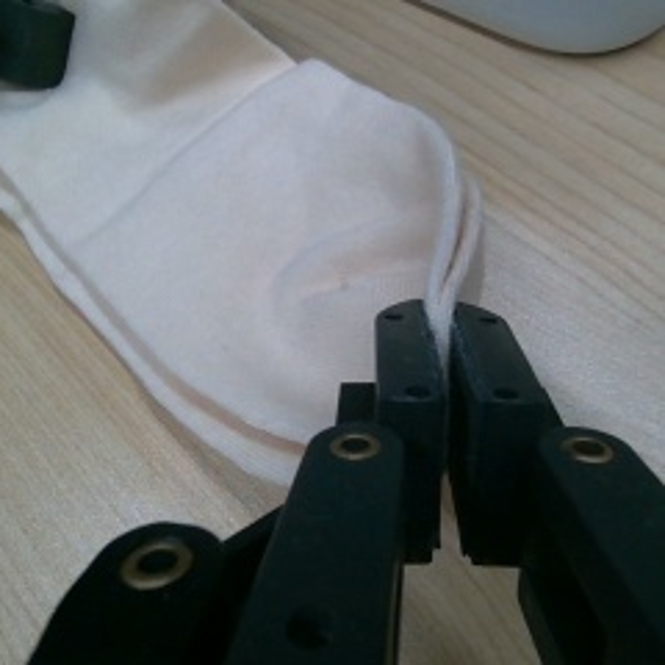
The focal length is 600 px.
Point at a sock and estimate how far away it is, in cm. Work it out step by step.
Pixel: (239, 200)
Edges: (83, 314), (347, 77)
Apparent span = sqrt((347 - 83)^2 + (314 - 77)^2) = 355 px
Physical span ≈ 8.5 cm
Distance = focal length * physical span / apparent span = 600 * 8.5 / 355 = 14.4 cm
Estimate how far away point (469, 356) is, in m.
0.085
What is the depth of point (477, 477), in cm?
7.5
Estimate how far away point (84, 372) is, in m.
0.135
